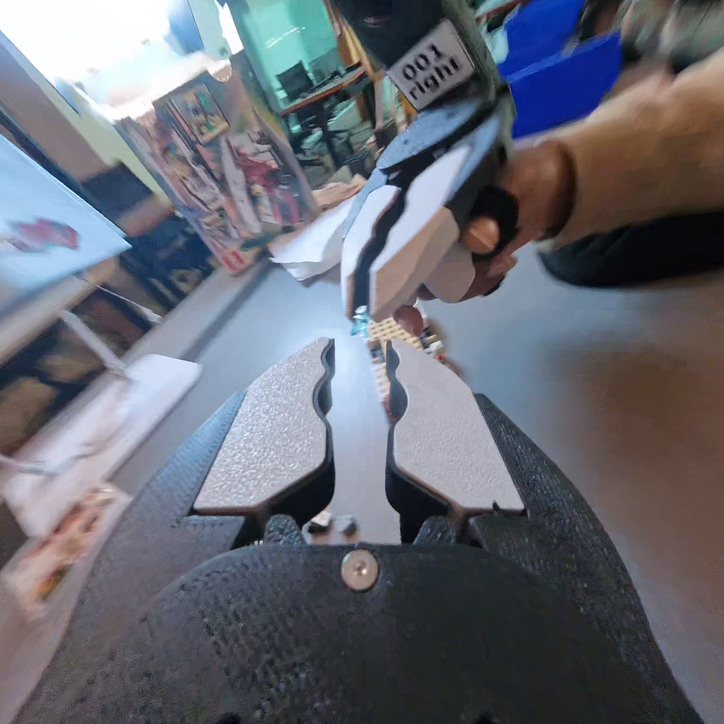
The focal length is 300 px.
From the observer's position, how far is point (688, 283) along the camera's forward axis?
9.30 inches

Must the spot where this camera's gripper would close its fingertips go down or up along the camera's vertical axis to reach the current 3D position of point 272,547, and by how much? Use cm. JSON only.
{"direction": "down", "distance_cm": 4.1}

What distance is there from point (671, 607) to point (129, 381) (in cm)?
56.7

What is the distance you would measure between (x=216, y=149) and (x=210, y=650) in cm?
62.5

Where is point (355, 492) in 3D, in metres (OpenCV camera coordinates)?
(-0.005, 0.096, 0.224)

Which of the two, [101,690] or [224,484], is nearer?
[101,690]

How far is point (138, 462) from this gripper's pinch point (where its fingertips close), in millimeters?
324

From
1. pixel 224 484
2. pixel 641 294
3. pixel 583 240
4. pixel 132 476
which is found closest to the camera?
pixel 224 484

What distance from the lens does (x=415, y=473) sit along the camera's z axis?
7.0 cm

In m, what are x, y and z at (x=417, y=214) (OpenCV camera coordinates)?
(0.025, -0.067, 0.137)

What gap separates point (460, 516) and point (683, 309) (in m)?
0.281

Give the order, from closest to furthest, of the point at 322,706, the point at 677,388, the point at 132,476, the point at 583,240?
the point at 322,706 → the point at 677,388 → the point at 583,240 → the point at 132,476

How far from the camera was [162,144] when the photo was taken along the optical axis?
45.6 cm

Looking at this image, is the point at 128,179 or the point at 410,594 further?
the point at 128,179

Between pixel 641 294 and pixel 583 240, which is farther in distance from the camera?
pixel 583 240

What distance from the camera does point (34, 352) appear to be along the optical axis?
4.930 feet

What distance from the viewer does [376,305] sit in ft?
0.439

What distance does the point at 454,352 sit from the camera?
277mm

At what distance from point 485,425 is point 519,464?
0.044ft

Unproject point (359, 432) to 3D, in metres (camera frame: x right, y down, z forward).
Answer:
(-0.002, 0.059, 0.257)

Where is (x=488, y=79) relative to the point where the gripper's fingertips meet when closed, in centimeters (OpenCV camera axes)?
(7.2, -15.1, 2.7)

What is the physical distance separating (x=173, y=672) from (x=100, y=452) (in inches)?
16.98

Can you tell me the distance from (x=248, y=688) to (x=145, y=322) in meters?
2.123

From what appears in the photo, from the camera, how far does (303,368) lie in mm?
106

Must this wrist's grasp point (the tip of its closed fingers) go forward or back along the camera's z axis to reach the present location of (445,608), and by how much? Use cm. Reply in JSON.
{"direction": "back", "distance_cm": 9.9}

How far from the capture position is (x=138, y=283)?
5.671ft

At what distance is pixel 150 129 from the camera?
17.45 inches
